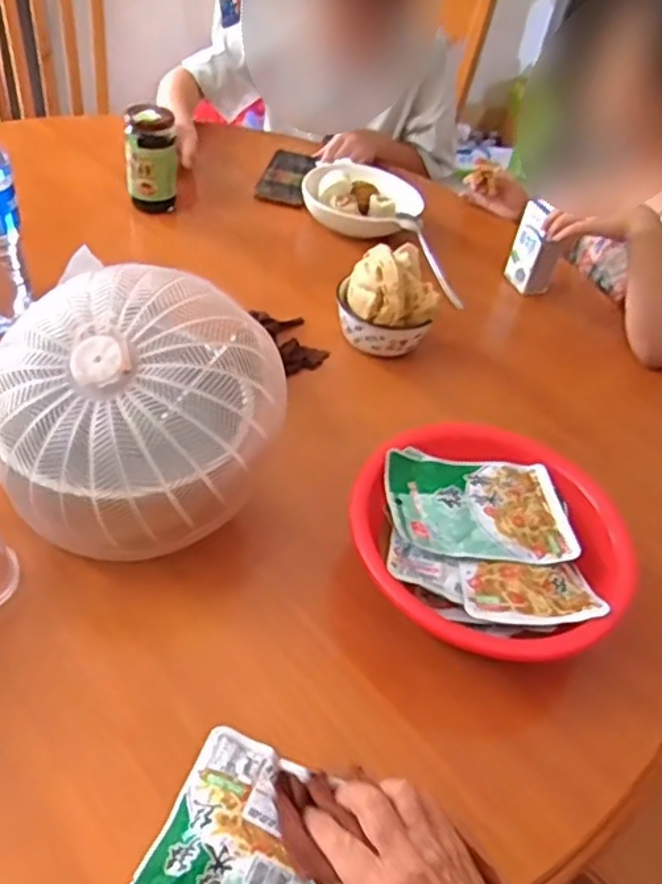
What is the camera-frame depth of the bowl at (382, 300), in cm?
85.7
